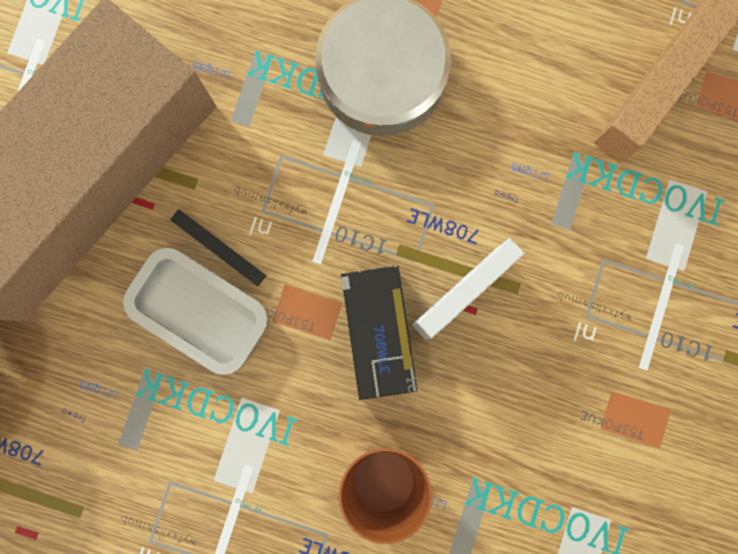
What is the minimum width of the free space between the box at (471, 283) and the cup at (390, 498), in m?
0.07 metres
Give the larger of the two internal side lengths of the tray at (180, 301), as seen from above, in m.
0.07 metres
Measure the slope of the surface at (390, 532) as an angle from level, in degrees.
83 deg
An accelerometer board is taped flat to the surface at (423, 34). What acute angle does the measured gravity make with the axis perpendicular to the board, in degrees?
0 deg
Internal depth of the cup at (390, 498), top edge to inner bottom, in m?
0.05 metres
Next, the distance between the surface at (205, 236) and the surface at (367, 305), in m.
0.12 metres
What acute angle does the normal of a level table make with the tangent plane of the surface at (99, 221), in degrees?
0 deg
